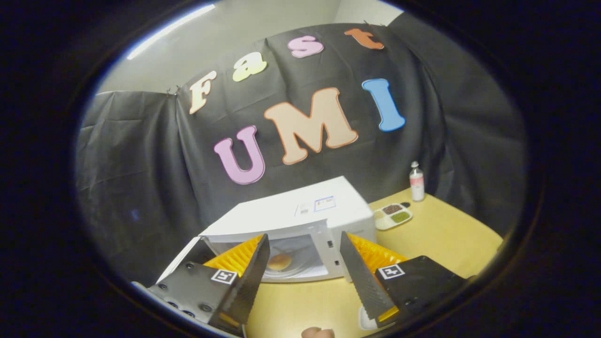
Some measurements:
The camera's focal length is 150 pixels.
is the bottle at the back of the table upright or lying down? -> upright
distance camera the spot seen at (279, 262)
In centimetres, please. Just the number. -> 38.7
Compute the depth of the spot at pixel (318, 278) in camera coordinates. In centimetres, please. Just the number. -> 30.7
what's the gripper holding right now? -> it isn't holding anything, there's nothing between its fingers.
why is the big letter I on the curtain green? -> it's not green, it's blue
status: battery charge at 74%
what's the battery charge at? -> 74%
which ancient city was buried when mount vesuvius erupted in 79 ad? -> pompeii (herculaneum was buried too)
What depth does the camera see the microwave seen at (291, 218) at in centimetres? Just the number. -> 29.8
